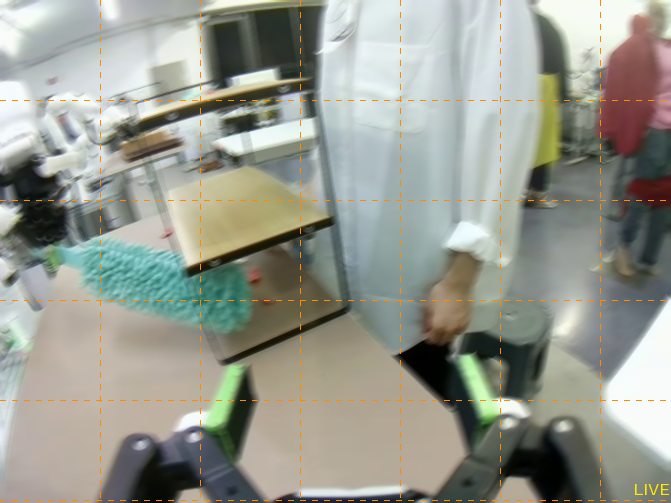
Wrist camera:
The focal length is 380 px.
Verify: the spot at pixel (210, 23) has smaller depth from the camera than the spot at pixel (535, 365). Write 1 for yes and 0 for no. 0
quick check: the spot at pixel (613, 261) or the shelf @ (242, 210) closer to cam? the shelf @ (242, 210)
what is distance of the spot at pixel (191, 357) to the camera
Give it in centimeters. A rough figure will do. 53 cm
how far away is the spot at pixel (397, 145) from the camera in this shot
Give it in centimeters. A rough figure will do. 54 cm
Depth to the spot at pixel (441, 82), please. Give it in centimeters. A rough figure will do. 48 cm
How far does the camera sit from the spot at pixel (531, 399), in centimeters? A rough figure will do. 121 cm
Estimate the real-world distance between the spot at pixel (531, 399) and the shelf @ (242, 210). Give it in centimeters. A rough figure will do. 123 cm
